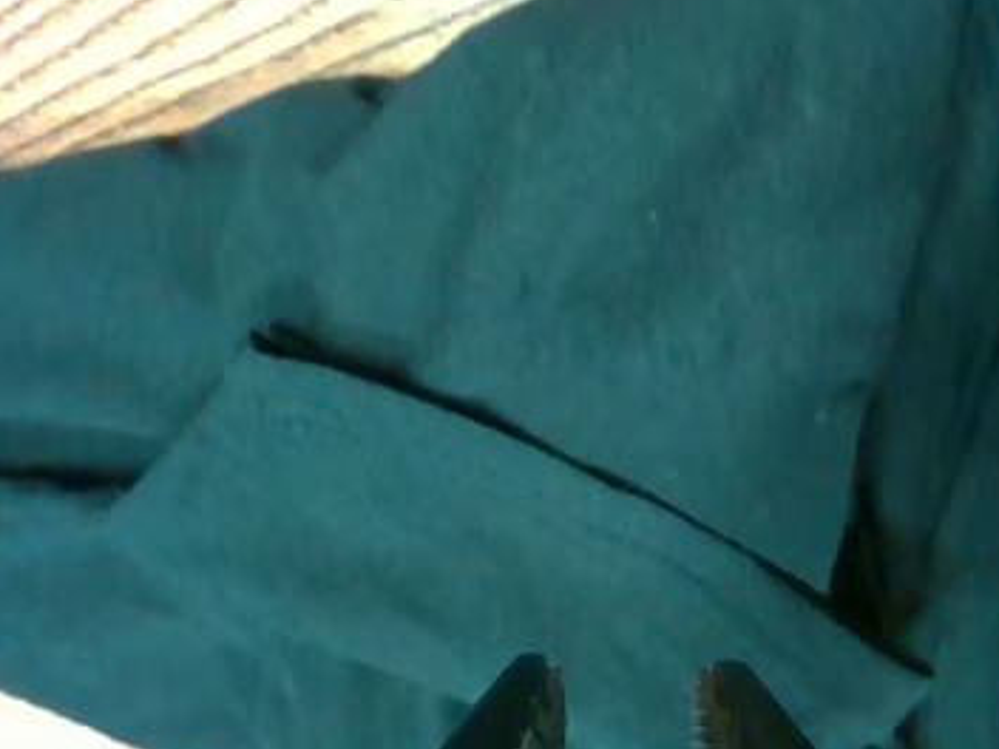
**Question:** For this image, determine the depth of the black fabric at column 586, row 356. Report lengths in meters.
**Answer:** 0.18

